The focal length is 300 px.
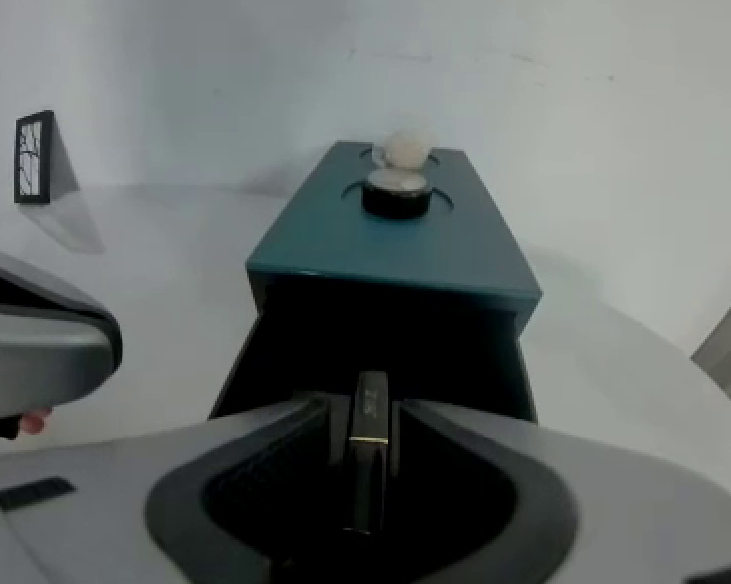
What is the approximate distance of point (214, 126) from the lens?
0.309 m

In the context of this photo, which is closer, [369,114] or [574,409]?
[574,409]

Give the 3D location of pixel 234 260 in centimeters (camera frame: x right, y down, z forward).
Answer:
(-11.8, -2.7, 25.6)

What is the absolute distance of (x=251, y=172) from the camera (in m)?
0.347

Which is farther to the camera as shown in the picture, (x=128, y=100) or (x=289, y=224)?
(x=128, y=100)

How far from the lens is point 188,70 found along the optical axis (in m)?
0.262

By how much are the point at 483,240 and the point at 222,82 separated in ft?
1.082

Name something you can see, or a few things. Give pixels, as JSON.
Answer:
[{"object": "open drawer", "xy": [375, 329]}, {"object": "slim dark makeup stick", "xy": [367, 437]}]

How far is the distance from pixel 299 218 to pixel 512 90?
26.8cm

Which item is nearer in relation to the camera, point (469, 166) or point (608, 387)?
point (608, 387)

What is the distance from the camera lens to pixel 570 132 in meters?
0.275

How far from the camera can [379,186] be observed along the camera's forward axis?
18.4 centimetres

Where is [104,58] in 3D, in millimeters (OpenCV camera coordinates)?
(-346, -292, 244)

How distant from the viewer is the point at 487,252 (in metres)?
0.162

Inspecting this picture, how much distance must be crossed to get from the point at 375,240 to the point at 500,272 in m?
0.070

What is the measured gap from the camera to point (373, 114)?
29.1 centimetres

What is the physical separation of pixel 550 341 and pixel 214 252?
0.295 meters

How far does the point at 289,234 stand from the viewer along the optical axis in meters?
0.168
